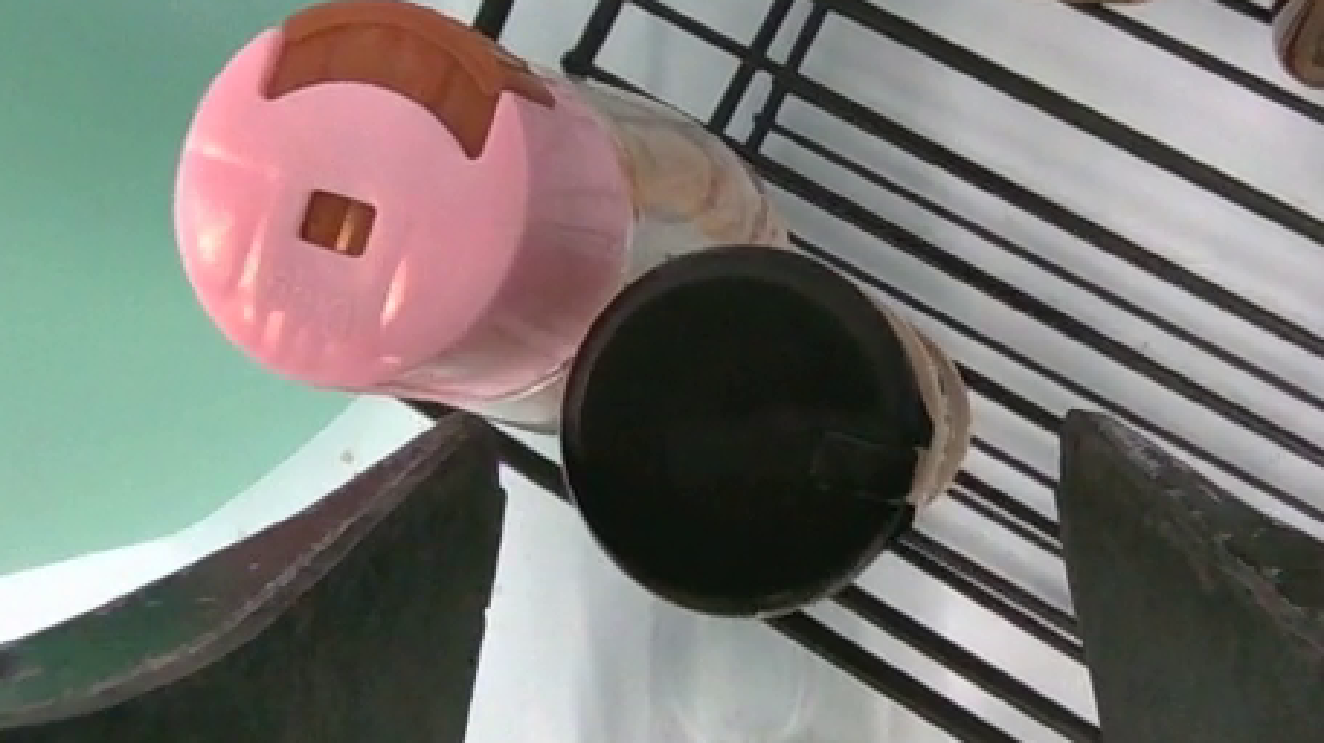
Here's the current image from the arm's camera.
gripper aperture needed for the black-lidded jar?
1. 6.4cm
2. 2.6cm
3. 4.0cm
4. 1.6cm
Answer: 3
